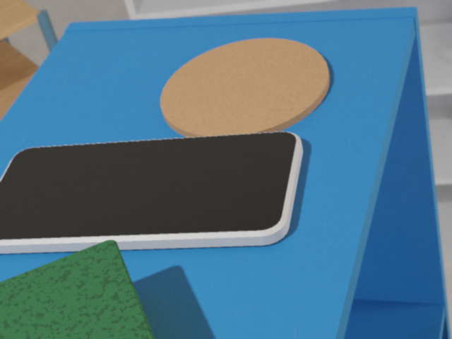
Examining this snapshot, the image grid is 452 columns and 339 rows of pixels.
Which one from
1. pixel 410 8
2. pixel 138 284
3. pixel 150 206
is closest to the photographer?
pixel 138 284

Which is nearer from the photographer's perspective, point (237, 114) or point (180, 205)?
point (180, 205)

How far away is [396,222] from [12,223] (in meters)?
0.275

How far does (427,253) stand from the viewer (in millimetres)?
631

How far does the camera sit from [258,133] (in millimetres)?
454

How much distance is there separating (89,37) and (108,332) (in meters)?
0.281

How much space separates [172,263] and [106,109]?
0.135 metres

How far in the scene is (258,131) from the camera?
18.23 inches

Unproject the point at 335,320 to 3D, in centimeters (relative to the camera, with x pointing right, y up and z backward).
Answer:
(4.1, -5.7, -36.4)

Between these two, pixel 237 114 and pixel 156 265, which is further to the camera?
pixel 237 114

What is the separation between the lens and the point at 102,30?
585 millimetres

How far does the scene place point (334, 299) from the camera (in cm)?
37.3

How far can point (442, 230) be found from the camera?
2.265 m

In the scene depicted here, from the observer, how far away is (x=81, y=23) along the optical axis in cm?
59.7

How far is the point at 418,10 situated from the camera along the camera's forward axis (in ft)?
6.893

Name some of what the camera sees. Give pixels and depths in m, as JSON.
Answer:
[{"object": "phone", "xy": [151, 193], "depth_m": 0.436}]

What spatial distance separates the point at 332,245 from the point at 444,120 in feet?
6.140

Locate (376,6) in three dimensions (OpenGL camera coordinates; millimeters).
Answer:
(330, 356, -2112)
